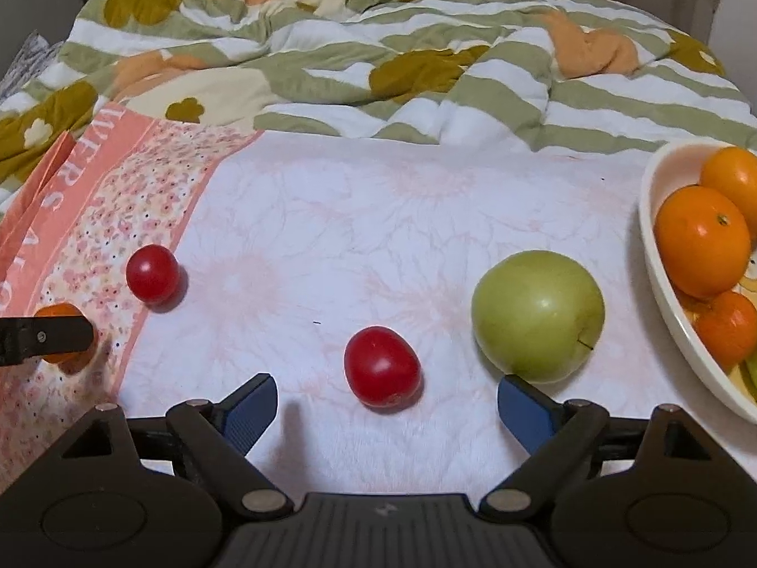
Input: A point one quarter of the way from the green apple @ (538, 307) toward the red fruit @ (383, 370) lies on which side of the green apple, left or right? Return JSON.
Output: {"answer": "left"}
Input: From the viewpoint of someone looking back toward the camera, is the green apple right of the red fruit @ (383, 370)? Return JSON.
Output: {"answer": "no"}
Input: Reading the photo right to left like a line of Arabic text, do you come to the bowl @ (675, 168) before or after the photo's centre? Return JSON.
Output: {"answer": "before"}
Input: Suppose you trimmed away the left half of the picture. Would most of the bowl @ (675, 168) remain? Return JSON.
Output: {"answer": "yes"}
